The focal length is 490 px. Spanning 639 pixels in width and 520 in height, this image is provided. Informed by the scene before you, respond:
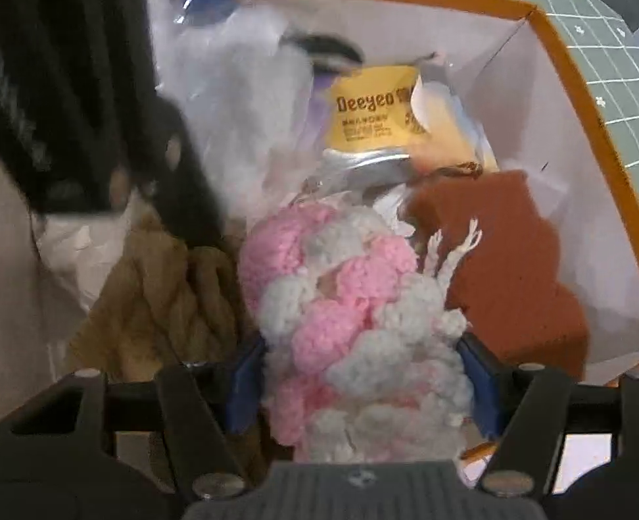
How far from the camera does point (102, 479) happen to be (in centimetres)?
5.7

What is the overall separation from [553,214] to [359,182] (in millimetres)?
119

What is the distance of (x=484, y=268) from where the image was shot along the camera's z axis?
225 mm

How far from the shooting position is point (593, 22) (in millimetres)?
473

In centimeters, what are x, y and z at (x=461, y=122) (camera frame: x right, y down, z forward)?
(7.8, -7.6, 26.0)

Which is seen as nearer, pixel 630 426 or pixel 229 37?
pixel 630 426

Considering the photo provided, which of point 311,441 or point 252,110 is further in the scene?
point 252,110

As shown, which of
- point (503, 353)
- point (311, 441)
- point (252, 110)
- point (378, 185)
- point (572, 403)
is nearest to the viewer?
point (572, 403)

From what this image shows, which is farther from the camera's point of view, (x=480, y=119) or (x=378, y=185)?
(x=480, y=119)

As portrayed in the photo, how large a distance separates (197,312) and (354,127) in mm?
120

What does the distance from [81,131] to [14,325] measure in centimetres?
13.8

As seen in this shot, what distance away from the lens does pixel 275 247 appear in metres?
0.133

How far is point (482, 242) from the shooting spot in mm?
228

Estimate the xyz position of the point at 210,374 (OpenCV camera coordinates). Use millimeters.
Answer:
(-24, 25, 104)

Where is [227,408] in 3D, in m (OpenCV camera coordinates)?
(-0.019, 0.031, 0.098)

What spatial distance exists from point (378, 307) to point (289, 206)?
0.044 metres

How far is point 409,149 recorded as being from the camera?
240 millimetres

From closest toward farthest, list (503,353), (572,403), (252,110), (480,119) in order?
(572,403), (252,110), (503,353), (480,119)

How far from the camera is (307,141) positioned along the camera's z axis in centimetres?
14.4

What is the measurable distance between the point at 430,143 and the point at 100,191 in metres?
0.196

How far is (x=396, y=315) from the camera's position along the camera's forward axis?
119 millimetres

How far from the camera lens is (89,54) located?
0.069 meters

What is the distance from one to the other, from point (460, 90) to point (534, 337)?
182 mm
